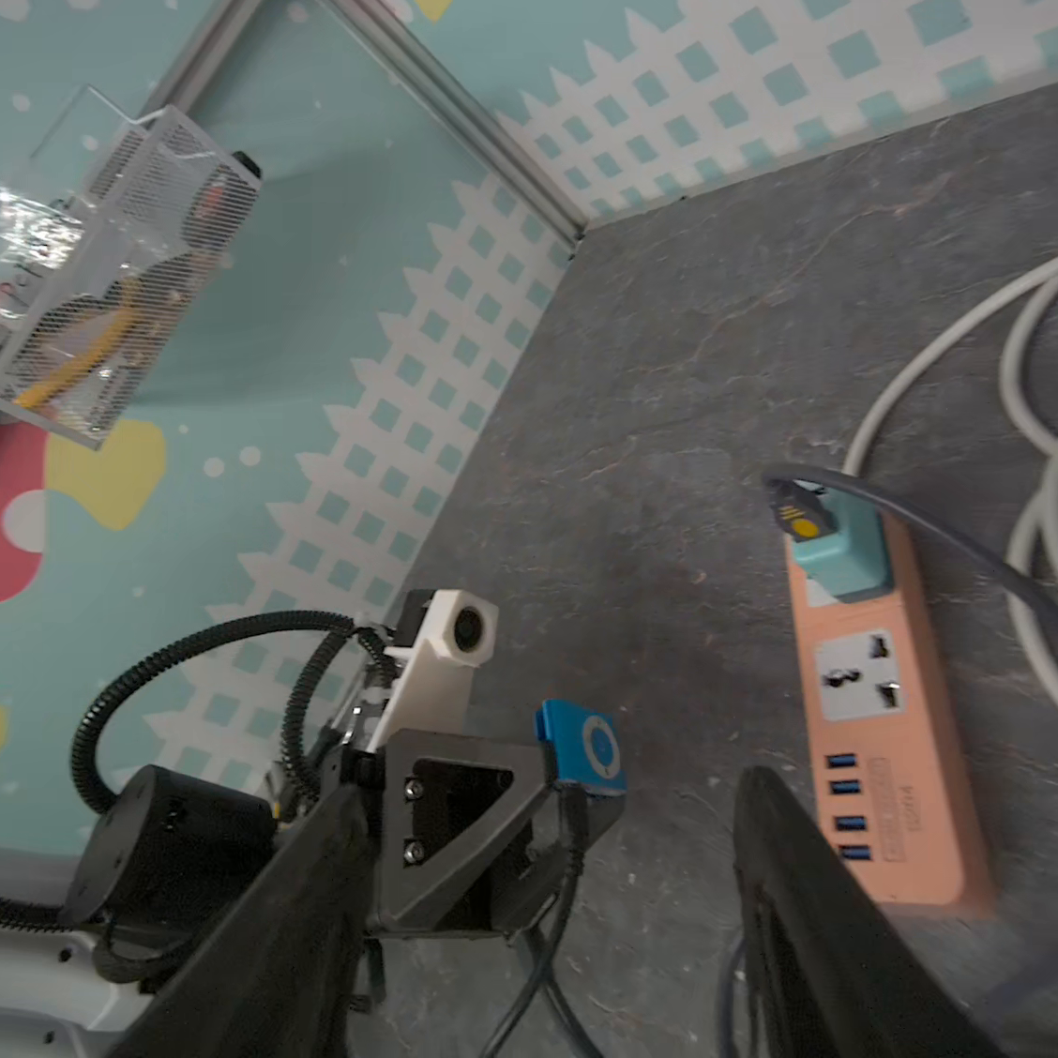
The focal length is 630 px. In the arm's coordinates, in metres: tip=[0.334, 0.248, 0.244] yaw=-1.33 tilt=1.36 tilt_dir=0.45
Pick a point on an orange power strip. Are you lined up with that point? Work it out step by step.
Orange power strip: at (886, 763)
Going straight down, the gripper lands at: (1050, 1031)
Offset right in the picture ≈ -0.010 m
Offset up in the picture ≈ 0.074 m
Picture right, in the arm's axes = (cos(yaw), sin(yaw)) = (cos(-1.33), sin(-1.33)) = (0.238, -0.971)
Picture up, in the arm's axes = (-sin(yaw), cos(yaw)) = (0.971, 0.238)
Move = offset right * picture right + offset up * picture up = -0.010 * (0.238, -0.971) + 0.074 * (0.971, 0.238) = (0.069, 0.027) m
New position = tip + move = (0.334, 0.248) + (0.069, 0.027) = (0.403, 0.275) m
Length of the move = sqrt(0.069^2 + 0.027^2) = 0.074 m
Lined up (within 0.02 m)? 0.074 >= 0.02, so no
